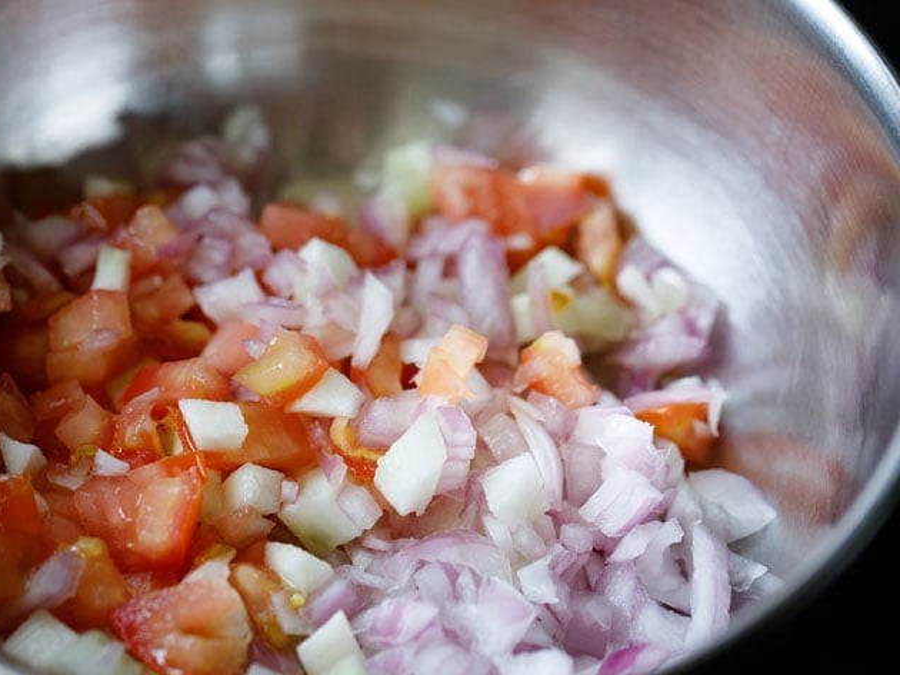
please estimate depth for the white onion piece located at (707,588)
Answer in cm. Close to 26.4 centimeters.
